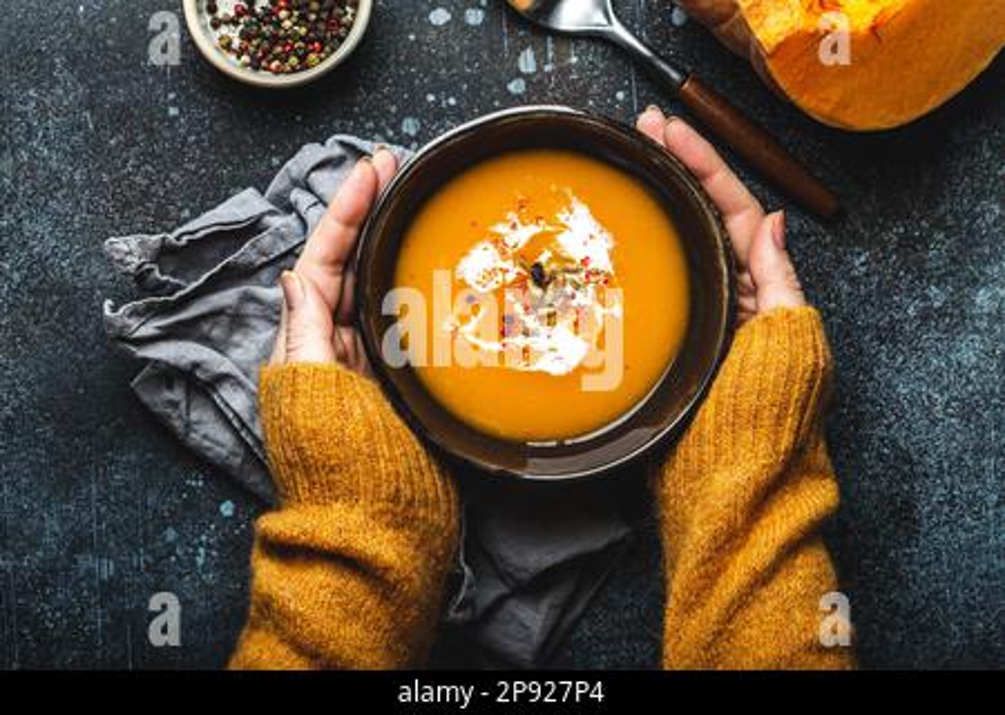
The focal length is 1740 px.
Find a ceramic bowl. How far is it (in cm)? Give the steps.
Location: (702, 287)
Endpoints: (420, 153), (684, 425)
Size in pixels = √((684 - 420)² + (425 - 153)²) = 379 px
Real size ≈ 16.2 cm
Depth = focal length × real size / size in pixels = 1740 × 16.2 / 379 = 74.4 cm
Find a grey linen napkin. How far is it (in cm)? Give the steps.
Location: (222, 414)
Endpoints: (132, 235), (575, 620)
Size in pixels = √((575 - 132)² + (620 - 235)²) = 587 px
Real size ≈ 26.9 cm
Depth = focal length × real size / size in pixels = 1740 × 26.9 / 587 = 79.7 cm
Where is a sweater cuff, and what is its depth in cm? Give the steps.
Location: (347, 443)
Endpoints: (260, 387), (454, 515)
Size in pixels = √((454 - 260)² + (515 - 387)²) = 232 px
Real size ≈ 10.0 cm
Depth = focal length × real size / size in pixels = 1740 × 10.0 / 232 = 75.0 cm
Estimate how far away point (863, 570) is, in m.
0.814
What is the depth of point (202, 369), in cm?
79.3
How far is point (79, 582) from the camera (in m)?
0.822
